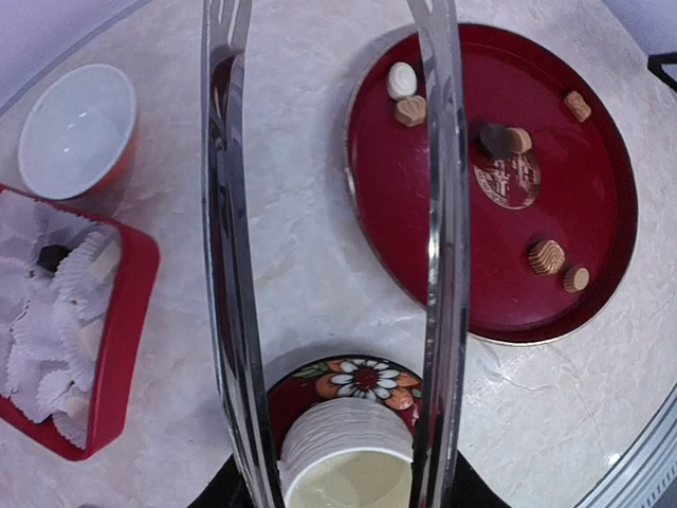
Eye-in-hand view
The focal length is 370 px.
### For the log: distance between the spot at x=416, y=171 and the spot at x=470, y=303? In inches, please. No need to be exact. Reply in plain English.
The estimated distance from the spot at x=470, y=303 to the spot at x=416, y=171 is 5 in.

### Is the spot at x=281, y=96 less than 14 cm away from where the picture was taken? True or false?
False

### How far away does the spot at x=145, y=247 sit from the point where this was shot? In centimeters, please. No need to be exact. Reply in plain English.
The camera is separated from the spot at x=145, y=247 by 25 cm.

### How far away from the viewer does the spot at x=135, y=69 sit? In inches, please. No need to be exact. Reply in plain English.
From the lens, the spot at x=135, y=69 is about 12 in away.

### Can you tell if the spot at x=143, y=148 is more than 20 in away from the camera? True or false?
False

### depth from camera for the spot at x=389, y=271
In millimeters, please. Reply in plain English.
Seen from the camera, the spot at x=389, y=271 lies at a depth of 266 mm.

